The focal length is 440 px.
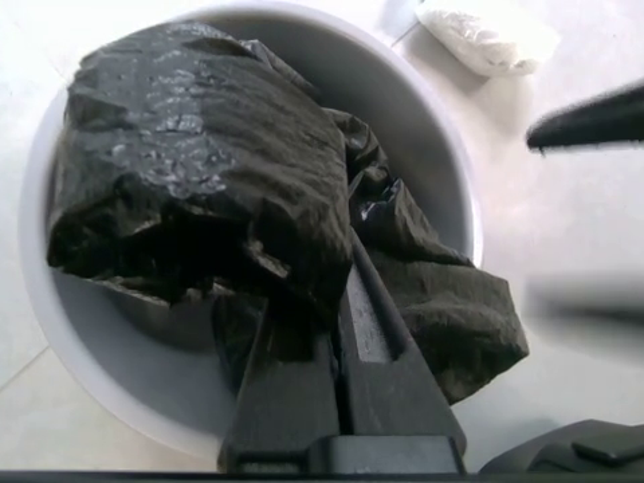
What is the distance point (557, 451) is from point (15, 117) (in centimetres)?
53.8

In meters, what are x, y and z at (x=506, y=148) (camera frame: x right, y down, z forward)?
(0.228, -0.117, 0.571)

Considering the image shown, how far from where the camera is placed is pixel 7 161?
0.384m

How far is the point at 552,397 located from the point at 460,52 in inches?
16.88

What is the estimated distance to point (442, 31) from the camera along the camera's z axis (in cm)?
51.4

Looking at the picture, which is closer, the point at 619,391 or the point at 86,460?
the point at 86,460

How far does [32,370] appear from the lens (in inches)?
14.66

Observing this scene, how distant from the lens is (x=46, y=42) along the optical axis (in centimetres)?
40.9

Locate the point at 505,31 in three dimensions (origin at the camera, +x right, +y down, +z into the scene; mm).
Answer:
(202, -234, 506)

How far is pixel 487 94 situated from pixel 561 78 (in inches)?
4.59

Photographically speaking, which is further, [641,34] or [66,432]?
[641,34]

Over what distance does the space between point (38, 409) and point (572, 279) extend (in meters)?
0.618

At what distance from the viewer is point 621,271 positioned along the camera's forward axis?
609 mm

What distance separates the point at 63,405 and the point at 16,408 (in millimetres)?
39

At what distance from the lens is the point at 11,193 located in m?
0.382

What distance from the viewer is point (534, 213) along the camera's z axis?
575 mm

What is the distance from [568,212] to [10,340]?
647 mm

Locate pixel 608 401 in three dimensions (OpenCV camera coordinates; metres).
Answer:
(0.359, 0.202, 0.585)

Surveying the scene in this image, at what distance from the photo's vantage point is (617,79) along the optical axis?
630 millimetres

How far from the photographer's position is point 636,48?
64.4 cm
